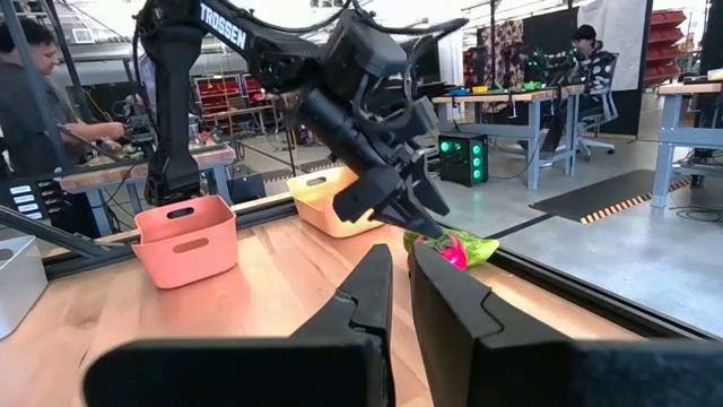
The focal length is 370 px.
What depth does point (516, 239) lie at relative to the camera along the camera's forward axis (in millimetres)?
2605

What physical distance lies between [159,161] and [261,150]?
169.54 inches

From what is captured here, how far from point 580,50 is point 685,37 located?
1519 mm

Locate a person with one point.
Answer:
[14, 95]

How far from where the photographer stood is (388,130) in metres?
0.387

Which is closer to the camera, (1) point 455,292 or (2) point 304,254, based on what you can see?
(1) point 455,292

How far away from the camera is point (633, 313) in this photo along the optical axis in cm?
34.0

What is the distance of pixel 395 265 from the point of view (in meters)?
0.505

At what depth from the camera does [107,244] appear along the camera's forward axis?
66.9cm

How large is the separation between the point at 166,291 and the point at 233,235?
11.9 centimetres

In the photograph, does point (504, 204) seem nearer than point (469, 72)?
Yes

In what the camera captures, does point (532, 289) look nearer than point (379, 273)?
No

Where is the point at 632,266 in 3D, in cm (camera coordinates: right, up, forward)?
(156.5, -36.4, 208.7)

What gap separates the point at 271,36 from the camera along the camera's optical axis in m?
0.404

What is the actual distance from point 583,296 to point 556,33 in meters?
4.043

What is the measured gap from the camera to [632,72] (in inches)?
154.09

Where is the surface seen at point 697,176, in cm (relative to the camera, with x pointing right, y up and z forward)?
(304.9, 23.3, 327.7)

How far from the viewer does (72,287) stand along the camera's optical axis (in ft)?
1.866
